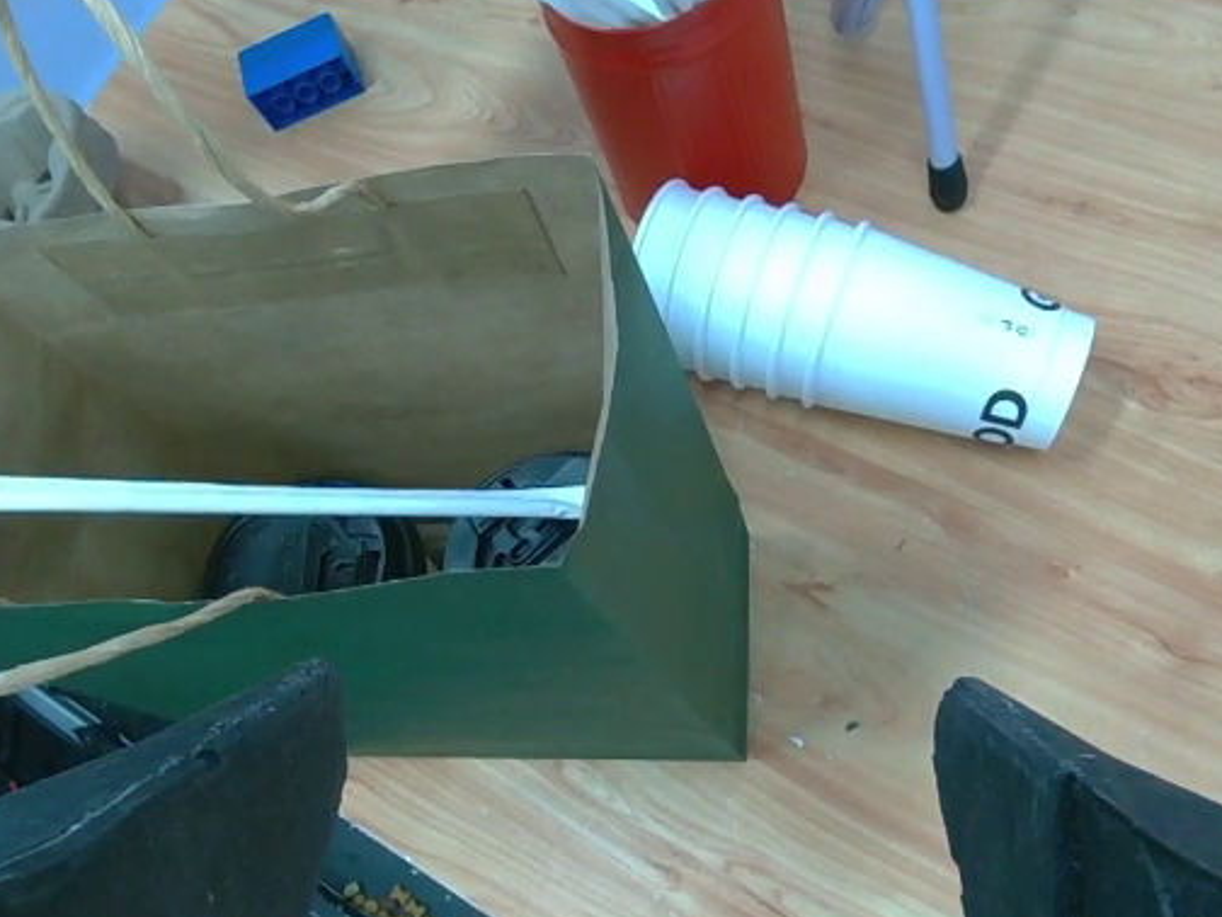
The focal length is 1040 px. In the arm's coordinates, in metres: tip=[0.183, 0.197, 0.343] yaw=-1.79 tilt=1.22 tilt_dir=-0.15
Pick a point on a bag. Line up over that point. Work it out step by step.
Bag: pixel (459, 651)
Going straight down, the gripper lands at: (822, 845)
Gap right in the picture: about -0.085 m
Gap up in the picture: about 0.041 m
Picture right, in the arm's axes = (cos(yaw), sin(yaw)) = (cos(-1.79), sin(-1.79)) = (-0.217, -0.976)
Picture up, in the arm's axes = (-sin(yaw), cos(yaw)) = (0.976, -0.217)
Move = gap right * picture right + gap up * picture up = -0.085 * (-0.217, -0.976) + 0.041 * (0.976, -0.217) = (0.058, 0.074) m
Goal = tip + move = (0.183, 0.197) + (0.058, 0.074) = (0.241, 0.271) m
Length of the move = sqrt(0.058^2 + 0.074^2) = 0.094 m
Lined up before moving (within 0.02 m)? 0.094 >= 0.02, so no
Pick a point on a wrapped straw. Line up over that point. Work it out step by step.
Wrapped straw: pixel (197, 498)
Going straight down, the gripper lands at: (822, 845)
Gap right in the picture: about -0.169 m
Gap up in the picture: about 0.090 m
Picture right, in the arm's axes = (cos(yaw), sin(yaw)) = (cos(-1.79), sin(-1.79)) = (-0.217, -0.976)
Picture up, in the arm's axes = (-sin(yaw), cos(yaw)) = (0.976, -0.217)
Move = gap right * picture right + gap up * picture up = -0.169 * (-0.217, -0.976) + 0.090 * (0.976, -0.217) = (0.125, 0.145) m
Goal = tip + move = (0.183, 0.197) + (0.125, 0.145) = (0.308, 0.342) m
Length of the move = sqrt(0.125^2 + 0.145^2) = 0.191 m
Lined up before moving (within 0.02 m)? 0.191 >= 0.02, so no
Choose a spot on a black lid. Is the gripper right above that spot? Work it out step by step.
Black lid: pixel (313, 554)
Going straight down, the gripper lands at: (822, 845)
Gap right in the picture: about -0.181 m
Gap up in the picture: about 0.103 m
Picture right, in the arm's axes = (cos(yaw), sin(yaw)) = (cos(-1.79), sin(-1.79)) = (-0.217, -0.976)
Picture up, in the arm's axes = (-sin(yaw), cos(yaw)) = (0.976, -0.217)
Move = gap right * picture right + gap up * picture up = -0.181 * (-0.217, -0.976) + 0.103 * (0.976, -0.217) = (0.140, 0.154) m
Goal = tip + move = (0.183, 0.197) + (0.140, 0.154) = (0.323, 0.351) m
Length of the move = sqrt(0.140^2 + 0.154^2) = 0.208 m
Lined up (within 0.02 m)? 0.208 >= 0.02, so no
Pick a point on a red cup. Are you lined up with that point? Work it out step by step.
Red cup: pixel (692, 95)
Going straight down, the gripper lands at: (822, 845)
Gap right in the picture: about -0.033 m
Gap up in the picture: about 0.313 m
Picture right, in the arm's axes = (cos(yaw), sin(yaw)) = (cos(-1.79), sin(-1.79)) = (-0.217, -0.976)
Picture up, in the arm's axes = (-sin(yaw), cos(yaw)) = (0.976, -0.217)
Move = gap right * picture right + gap up * picture up = -0.033 * (-0.217, -0.976) + 0.313 * (0.976, -0.217) = (0.313, -0.036) m
Goal = tip + move = (0.183, 0.197) + (0.313, -0.036) = (0.496, 0.161) m
Length of the move = sqrt(0.313^2 + (-0.036)^2) = 0.315 m
Lined up (within 0.02 m)? 0.315 >= 0.02, so no
